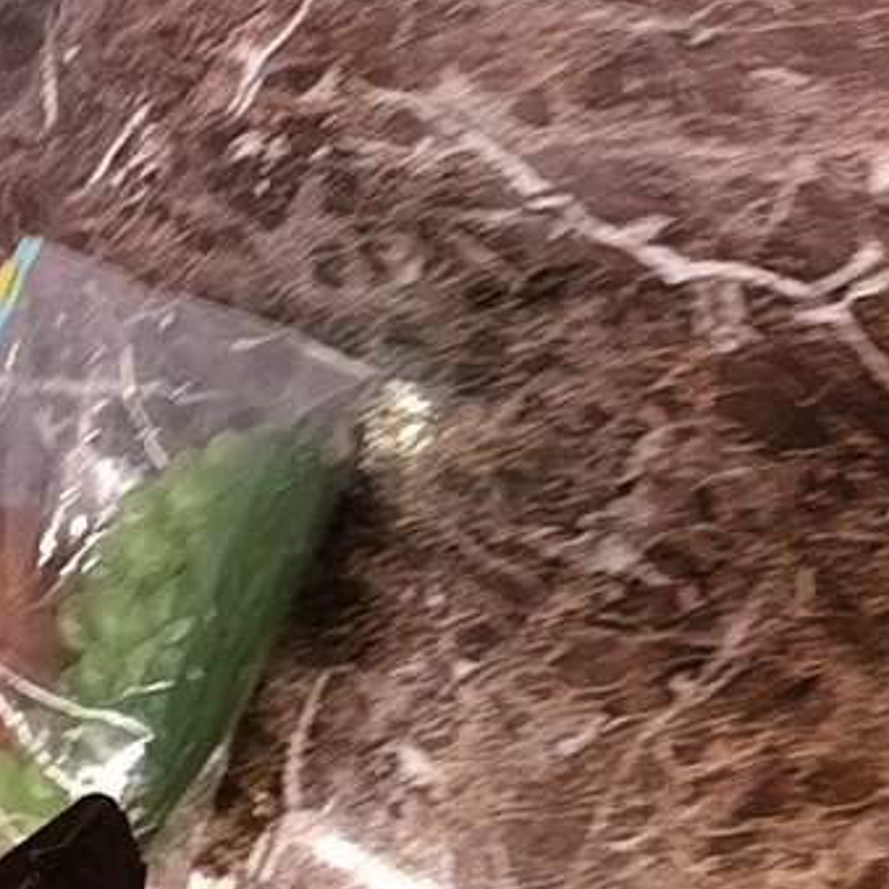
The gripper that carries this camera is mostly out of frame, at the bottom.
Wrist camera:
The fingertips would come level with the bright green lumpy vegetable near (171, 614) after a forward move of 11.4 cm.
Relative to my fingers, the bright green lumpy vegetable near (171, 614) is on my left.
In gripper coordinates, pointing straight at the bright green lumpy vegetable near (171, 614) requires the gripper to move down.
